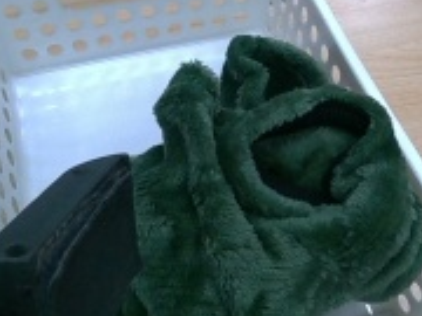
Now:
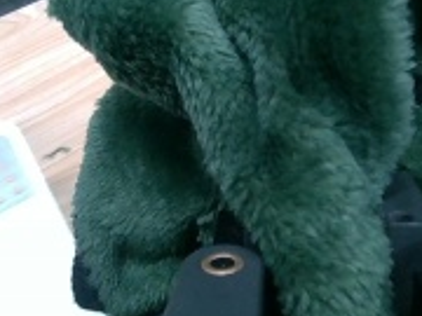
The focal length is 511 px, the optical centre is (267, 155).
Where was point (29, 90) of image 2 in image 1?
out of view
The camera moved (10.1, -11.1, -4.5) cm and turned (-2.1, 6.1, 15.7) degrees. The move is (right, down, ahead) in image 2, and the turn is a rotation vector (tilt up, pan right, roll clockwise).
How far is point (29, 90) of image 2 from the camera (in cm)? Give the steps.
Same point in image 1: out of view, so can't triangulate
Depth by eye ≈ 42.5 cm
